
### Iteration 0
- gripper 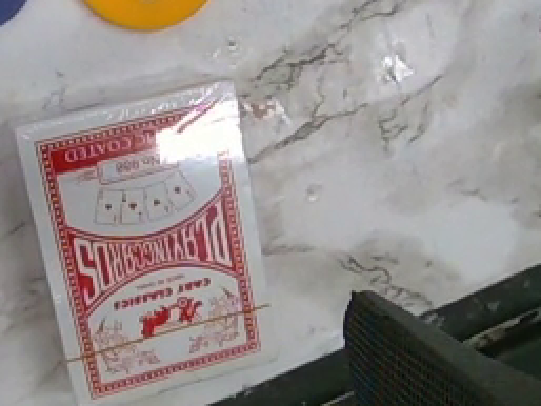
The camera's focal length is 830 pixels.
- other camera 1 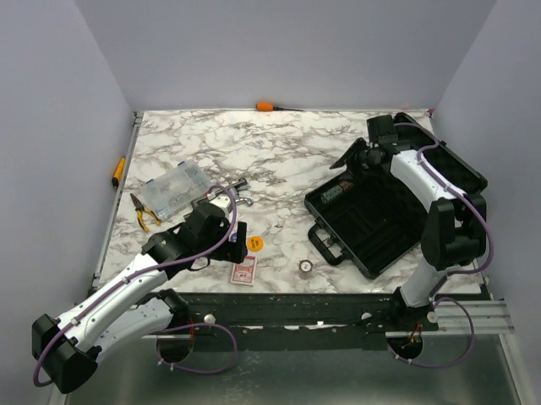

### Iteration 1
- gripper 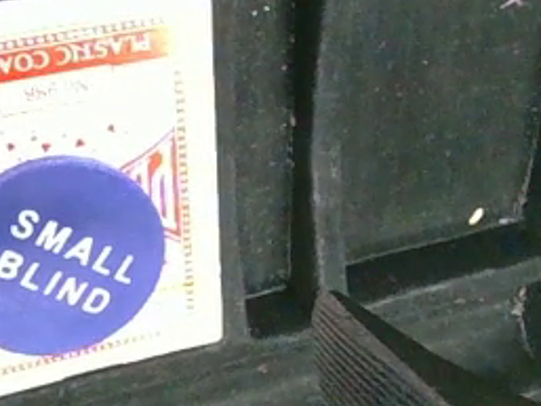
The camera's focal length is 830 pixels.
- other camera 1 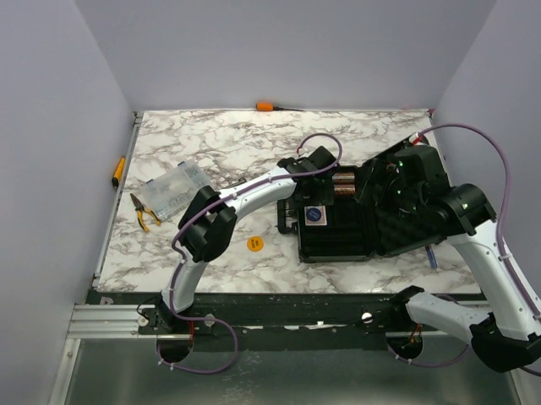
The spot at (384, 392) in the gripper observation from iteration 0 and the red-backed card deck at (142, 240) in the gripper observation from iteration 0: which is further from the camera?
red-backed card deck at (142, 240) in the gripper observation from iteration 0

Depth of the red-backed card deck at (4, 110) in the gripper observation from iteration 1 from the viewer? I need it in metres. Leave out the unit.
0.154

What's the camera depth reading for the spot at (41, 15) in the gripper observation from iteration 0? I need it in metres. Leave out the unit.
0.231

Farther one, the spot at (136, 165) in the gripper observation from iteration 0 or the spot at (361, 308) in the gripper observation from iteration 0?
spot at (136, 165) in the gripper observation from iteration 0

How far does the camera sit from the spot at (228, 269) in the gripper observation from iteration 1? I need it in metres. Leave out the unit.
0.198

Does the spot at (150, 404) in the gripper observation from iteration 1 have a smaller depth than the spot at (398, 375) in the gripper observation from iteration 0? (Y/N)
N

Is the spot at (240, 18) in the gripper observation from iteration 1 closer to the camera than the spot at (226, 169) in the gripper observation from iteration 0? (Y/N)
Y

